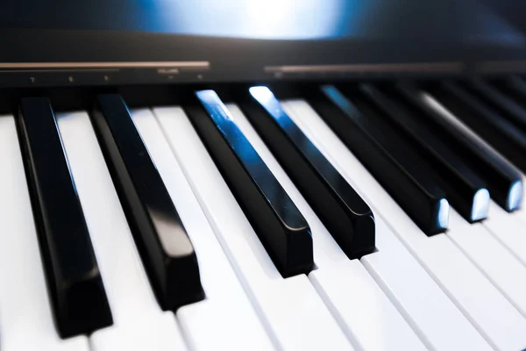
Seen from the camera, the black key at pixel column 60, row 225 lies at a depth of 20.7cm.
